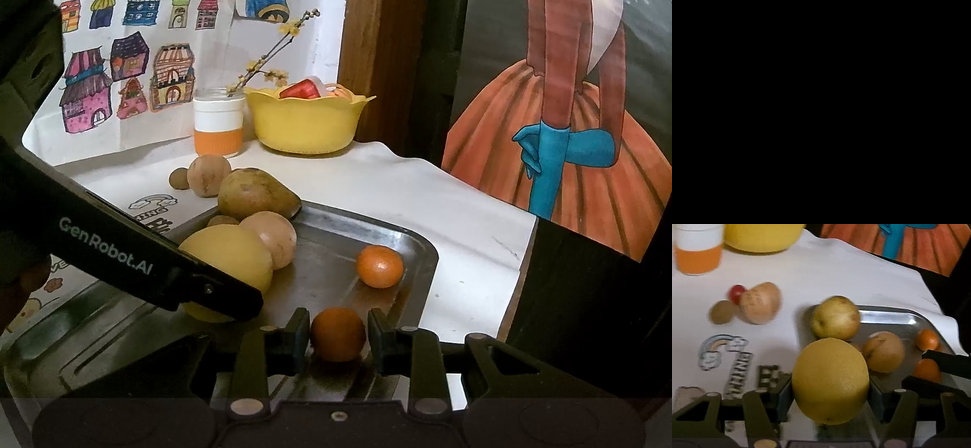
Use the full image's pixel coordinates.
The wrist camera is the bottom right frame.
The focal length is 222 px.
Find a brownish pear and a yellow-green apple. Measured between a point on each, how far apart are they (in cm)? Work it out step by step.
Brownish pear: pixel (883, 356), depth: about 22.2 cm
Yellow-green apple: pixel (835, 317), depth: about 22.6 cm
Difference across the image: about 6.3 cm
Depth difference = 22.6 - 22.2 = 0.4 cm
Distance = sqrt(difference across the image^2 + depth difference^2) = sqrt(6.3^2 + 0.4^2) = 6.3 cm
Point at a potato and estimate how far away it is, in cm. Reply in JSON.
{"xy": [761, 302], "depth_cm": 22.3}
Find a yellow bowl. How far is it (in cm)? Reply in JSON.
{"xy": [768, 224], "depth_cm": 31.9}
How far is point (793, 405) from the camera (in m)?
0.185
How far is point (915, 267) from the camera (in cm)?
84.9
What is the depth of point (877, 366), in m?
0.225
